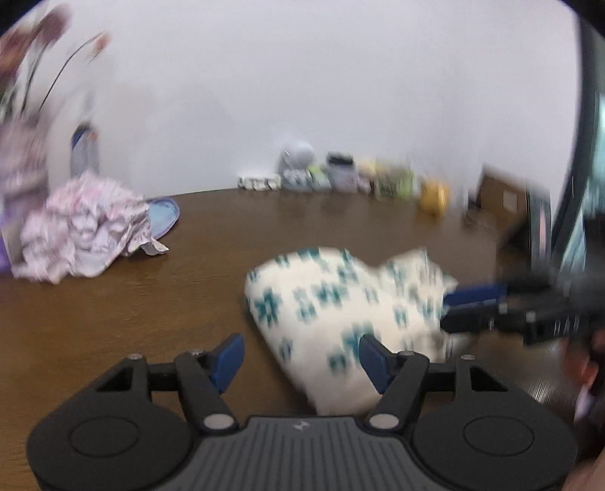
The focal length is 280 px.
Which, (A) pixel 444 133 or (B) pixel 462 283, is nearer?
(B) pixel 462 283

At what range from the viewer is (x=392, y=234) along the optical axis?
0.518m

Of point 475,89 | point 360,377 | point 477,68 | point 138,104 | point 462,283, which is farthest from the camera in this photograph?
point 475,89

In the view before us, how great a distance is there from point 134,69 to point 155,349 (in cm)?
58.7

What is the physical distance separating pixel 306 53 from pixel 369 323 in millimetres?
747

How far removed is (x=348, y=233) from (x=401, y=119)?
697 mm

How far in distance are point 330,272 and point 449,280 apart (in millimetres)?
200

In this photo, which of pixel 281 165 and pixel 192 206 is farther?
pixel 281 165

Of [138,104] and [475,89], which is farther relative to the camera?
[475,89]

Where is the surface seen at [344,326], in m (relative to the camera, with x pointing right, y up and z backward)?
(0.030, -0.038, -0.200)

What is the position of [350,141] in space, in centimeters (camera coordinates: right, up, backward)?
(15.5, 42.4, -82.7)

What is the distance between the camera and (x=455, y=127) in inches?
42.72

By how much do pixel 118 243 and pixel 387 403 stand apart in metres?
0.369

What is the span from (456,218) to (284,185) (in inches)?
19.83

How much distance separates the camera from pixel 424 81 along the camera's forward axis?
84.2cm

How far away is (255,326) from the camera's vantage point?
25.9 cm

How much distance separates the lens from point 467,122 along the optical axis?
3.659 feet

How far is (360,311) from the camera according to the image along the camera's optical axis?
0.216 m

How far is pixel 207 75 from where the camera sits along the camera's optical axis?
0.505 m

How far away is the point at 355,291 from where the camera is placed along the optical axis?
0.235 meters

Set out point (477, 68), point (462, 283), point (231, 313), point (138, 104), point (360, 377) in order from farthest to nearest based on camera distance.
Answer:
point (477, 68) > point (138, 104) > point (462, 283) > point (231, 313) > point (360, 377)

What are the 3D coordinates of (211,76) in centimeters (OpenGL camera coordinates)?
(-21.1, 45.8, -51.3)

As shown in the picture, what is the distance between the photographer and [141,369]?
0.079 metres
